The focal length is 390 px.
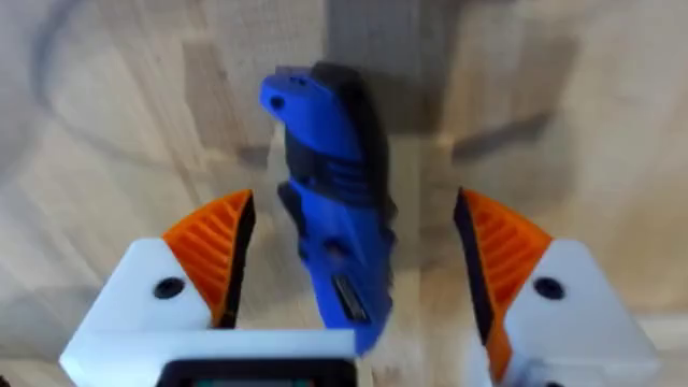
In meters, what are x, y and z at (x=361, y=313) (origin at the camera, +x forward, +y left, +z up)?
(0.241, -0.008, -0.077)

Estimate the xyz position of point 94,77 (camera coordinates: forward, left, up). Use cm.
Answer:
(19.0, 12.3, 5.3)

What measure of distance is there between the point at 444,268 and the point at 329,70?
0.549 ft

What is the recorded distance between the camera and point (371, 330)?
25.4 cm

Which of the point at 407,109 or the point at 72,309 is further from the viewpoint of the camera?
the point at 72,309

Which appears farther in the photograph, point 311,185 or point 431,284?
point 431,284

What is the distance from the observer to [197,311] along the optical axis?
135 mm

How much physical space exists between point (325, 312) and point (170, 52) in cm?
17.1

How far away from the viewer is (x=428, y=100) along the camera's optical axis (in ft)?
0.66

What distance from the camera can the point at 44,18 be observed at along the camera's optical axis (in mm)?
174

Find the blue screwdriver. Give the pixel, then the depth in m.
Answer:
(328, 216), 0.211 m

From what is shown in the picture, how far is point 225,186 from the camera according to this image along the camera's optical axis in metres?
0.23

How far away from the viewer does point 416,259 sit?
273 millimetres

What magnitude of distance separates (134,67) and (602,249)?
0.31m

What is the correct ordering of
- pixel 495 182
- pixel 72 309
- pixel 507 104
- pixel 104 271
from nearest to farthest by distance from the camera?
pixel 507 104 < pixel 495 182 < pixel 104 271 < pixel 72 309

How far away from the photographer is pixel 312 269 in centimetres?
22.5

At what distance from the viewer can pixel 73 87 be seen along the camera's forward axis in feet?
0.63

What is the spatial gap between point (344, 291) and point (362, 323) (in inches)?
1.19
